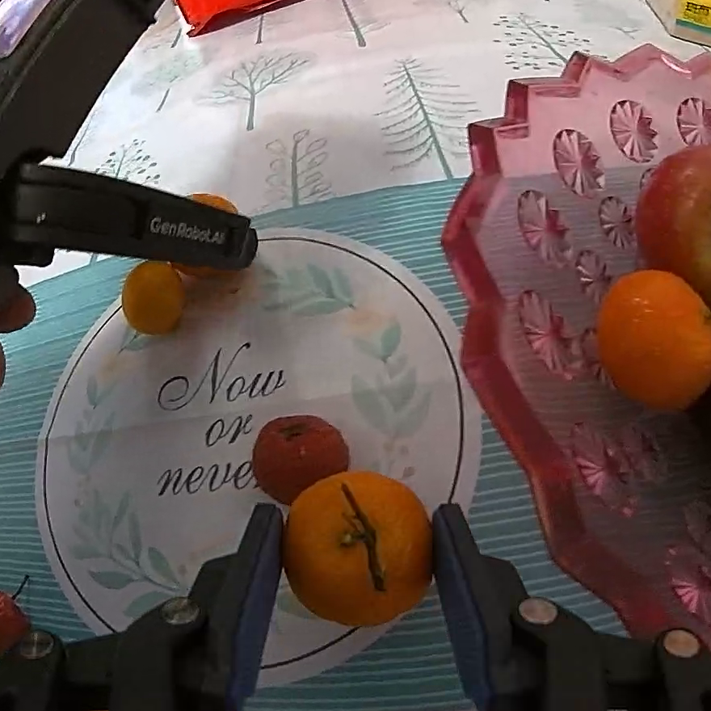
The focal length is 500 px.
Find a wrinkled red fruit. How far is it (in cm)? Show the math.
Position in the image: (298, 450)
Endpoints: (255, 477), (335, 429)
Apparent size = sqrt((335 - 255)^2 + (477 - 429)^2) = 93 px
Real size: about 3.1 cm
Distance from the camera = focal length * real size / apparent size = 500 * 3.1 / 93 = 16.7 cm
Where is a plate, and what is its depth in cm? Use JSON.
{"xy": [540, 224], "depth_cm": 15.2}
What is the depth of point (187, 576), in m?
0.169
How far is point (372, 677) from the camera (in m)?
0.144
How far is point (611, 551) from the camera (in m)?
0.086
